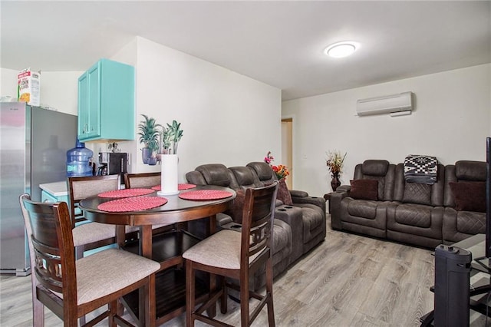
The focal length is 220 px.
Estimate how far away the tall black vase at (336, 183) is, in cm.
448.8
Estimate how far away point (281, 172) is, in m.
3.797
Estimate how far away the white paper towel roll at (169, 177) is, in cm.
175.5
